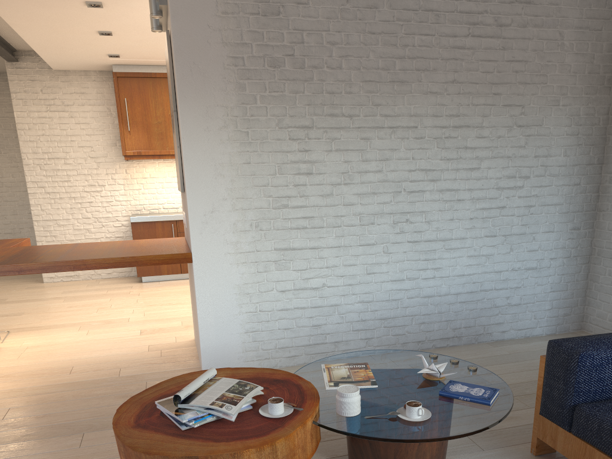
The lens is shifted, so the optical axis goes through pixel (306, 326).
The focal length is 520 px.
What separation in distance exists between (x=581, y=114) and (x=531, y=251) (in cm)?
110

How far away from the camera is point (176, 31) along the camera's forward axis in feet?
10.5

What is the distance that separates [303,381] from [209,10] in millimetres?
2386

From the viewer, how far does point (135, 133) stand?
6919 millimetres

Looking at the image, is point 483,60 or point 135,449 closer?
point 135,449

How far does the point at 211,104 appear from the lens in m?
3.35

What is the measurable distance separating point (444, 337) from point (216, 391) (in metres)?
2.53

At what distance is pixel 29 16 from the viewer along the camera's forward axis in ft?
15.1

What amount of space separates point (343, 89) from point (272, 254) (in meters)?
1.22

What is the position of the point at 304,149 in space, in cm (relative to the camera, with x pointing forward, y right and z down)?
(358, -1, -122)

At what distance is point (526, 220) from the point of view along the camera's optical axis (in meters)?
4.18

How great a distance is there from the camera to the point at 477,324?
4.32m

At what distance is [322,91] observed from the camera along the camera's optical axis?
3.51 meters

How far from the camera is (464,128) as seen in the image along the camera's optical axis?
12.6ft

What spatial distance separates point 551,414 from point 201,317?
2321mm

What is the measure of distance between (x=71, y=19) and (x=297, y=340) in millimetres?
3635

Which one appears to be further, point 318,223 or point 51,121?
point 51,121

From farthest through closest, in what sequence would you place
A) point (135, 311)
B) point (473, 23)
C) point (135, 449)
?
point (135, 311)
point (473, 23)
point (135, 449)

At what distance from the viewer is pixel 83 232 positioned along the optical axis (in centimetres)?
747

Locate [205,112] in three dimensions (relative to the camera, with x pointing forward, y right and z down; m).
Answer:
(3.35, -0.65, -1.38)

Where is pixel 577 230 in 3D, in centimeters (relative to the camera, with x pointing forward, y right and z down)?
(433, 225, -80)

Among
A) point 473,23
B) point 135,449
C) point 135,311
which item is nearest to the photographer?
point 135,449

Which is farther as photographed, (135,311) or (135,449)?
(135,311)
